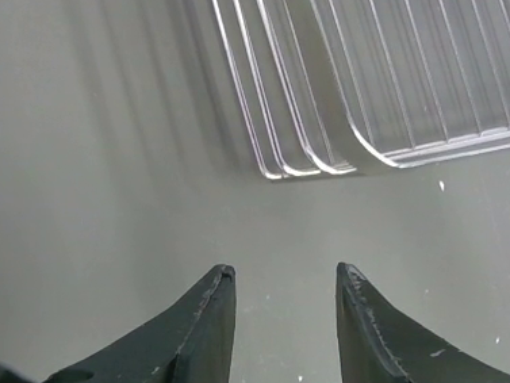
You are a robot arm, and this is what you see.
Query: The gripper needs to line up with the dish rack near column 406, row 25; what side-to-side move does that take, in centimetres? Reply in plain English.
Result: To line the gripper up with the dish rack, it needs to move 8.1 cm right.
Query: Say the depth of the dish rack. Use centimetres. Reply in plain English.
Result: The depth of the dish rack is 35.0 cm.
